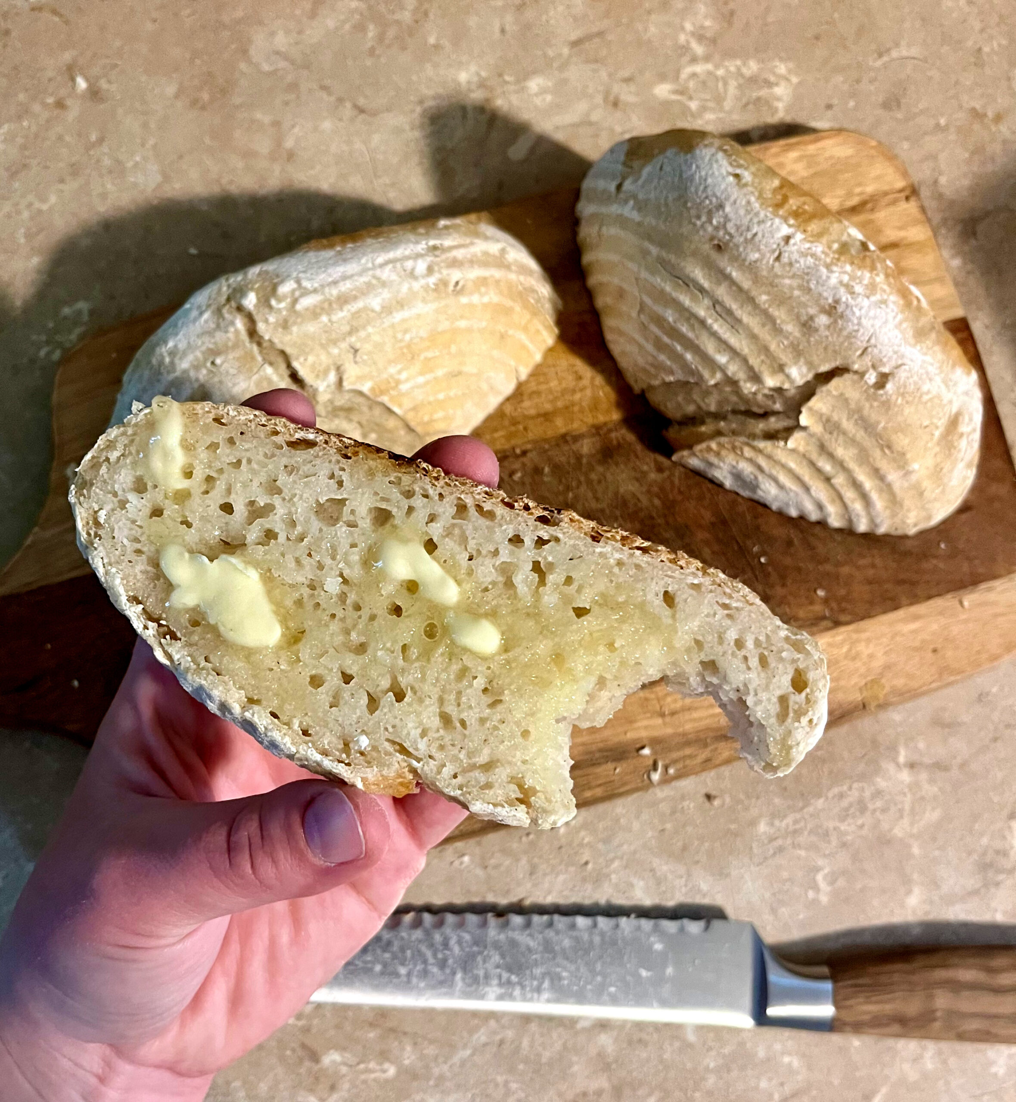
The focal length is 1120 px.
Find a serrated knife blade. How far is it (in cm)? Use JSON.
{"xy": [582, 970], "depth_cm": 34.2}
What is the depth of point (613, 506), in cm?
35.9
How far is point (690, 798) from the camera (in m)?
0.38
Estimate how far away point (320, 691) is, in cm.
23.4
